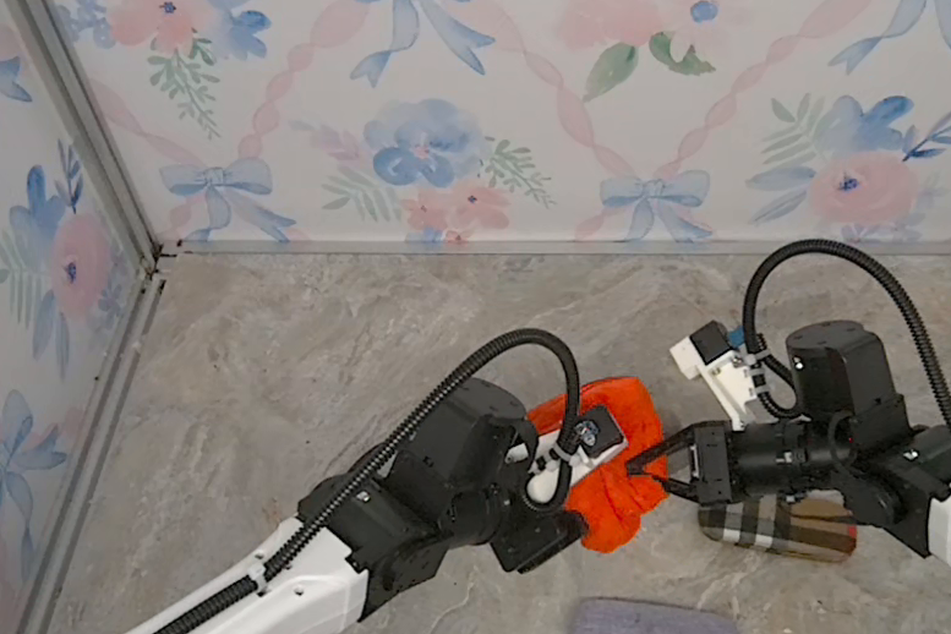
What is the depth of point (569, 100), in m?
1.106
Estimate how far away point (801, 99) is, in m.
1.105
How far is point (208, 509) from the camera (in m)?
0.990
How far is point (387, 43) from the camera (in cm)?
104.3
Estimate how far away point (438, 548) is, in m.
0.600
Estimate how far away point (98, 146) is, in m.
1.107
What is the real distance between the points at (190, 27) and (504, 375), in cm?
53.2
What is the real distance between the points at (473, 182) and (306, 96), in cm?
23.5
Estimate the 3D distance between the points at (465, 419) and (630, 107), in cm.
63.1
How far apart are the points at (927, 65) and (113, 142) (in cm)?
98.2
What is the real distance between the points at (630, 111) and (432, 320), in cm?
35.5
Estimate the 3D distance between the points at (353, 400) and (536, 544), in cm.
44.0
